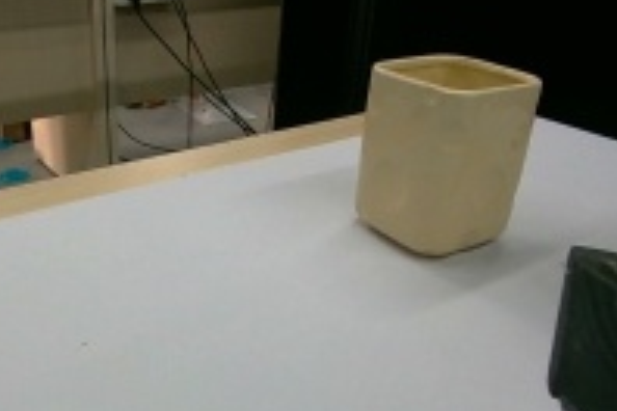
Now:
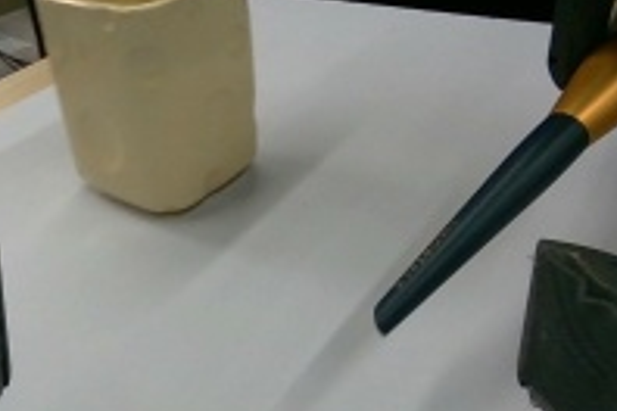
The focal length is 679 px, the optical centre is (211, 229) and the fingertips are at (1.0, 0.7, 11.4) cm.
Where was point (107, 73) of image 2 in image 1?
[416, 134]
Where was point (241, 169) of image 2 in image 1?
[488, 239]
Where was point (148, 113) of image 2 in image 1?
[438, 172]
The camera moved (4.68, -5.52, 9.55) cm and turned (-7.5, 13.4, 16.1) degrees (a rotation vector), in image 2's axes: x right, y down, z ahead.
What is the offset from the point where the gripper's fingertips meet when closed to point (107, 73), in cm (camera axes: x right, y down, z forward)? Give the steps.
Match in image 1: (416, 134)
Lens distortion: small
Without the rotation = (416, 134) rotated by (7.5, -13.4, -16.1) degrees = (211, 16)
Disparity in x = 211 − 107 = 104 px
Pixels from centre = 211 − 211 = 0 px
Depth = (focal length × move right − pixels from centre × move ahead) ÷ disparity = (679 × 4.68 − 0 × 9.55) ÷ 104 = (3177.72 − 0) ÷ 104 = 3177.72 ÷ 104 = 30.6 cm
Right of the camera = (x − centre x) × depth ÷ focal length = (107 − 211) × 30.6 ÷ 679 = -4.7 cm
Down from the camera = (y − centre y) × depth ÷ focal length = (73 − 229) × 30.6 ÷ 679 = -7.0 cm
From the fingertips = (right, down, depth) − fingertips = (-4.7, -7.0, 30.6) − (1.0, 0.7, 11.4) = (-5.7, -7.7, 19.2) cm
Would closing now pinch that exact spot? no
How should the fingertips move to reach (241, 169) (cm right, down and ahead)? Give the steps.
Match in image 1: (488, 239)
Lens distortion: small
Without the rotation = (488, 239) rotated by (7.5, -13.4, -16.1) degrees = (300, 101)
Disparity in y = 101 − 169 = -68 px
Pixels from centre = 101 − 229 = -128 px
Depth = (focal length × move down − pixels from centre × move ahead) ÷ disparity = (679 × (-5.52) − (-128) × 9.55) ÷ (-68) = (-3748.08 − (-1222.4)) ÷ (-68) = -2525.68 ÷ (-68) = 37.1 cm
Right of the camera = (x − centre x) × depth ÷ focal length = (241 − 211) × 37.1 ÷ 679 = 1.6 cm
Down from the camera = (y − centre y) × depth ÷ focal length = (169 − 229) × 37.1 ÷ 679 = -3.3 cm
From the fingertips = (right, down, depth) − fingertips = (1.6, -3.3, 37.1) − (1.0, 0.7, 11.4) = (0.6, -4.0, 25.7) cm
Would closing now pinch that exact spot? no
